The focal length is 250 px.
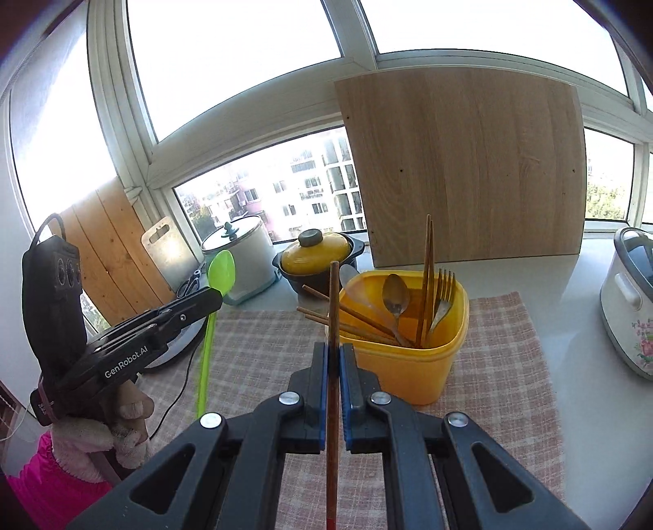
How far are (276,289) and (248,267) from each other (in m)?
0.088

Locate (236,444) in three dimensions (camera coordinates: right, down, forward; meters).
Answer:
(-0.029, 0.050, 0.062)

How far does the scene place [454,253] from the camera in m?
0.494

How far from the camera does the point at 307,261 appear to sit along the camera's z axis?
48.2cm

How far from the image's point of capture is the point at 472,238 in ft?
1.524

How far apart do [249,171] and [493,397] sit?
2.411 feet

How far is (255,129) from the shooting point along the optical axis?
0.474 m

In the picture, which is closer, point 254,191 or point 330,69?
point 330,69

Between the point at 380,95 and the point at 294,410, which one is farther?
the point at 380,95

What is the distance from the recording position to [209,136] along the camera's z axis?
50.0 cm

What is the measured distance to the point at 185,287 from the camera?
0.725 m

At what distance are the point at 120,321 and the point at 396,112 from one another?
2.709 ft

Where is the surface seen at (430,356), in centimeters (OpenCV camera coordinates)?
(8.7, 6.2, 19.7)

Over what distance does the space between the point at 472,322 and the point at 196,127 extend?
758 mm

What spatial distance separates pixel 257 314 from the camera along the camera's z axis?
0.533 m

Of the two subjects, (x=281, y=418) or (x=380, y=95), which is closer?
(x=281, y=418)

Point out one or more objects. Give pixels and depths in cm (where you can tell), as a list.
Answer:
- checked cloth (261, 351): 44.4 cm
- fork (444, 294): 27.1 cm
- brown wooden chopstick (334, 302)
- metal spoon (396, 294): 30.3 cm
- yellow tub (408, 367): 22.1 cm
- flowered rice cooker (629, 302)

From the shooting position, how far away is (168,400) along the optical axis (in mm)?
388
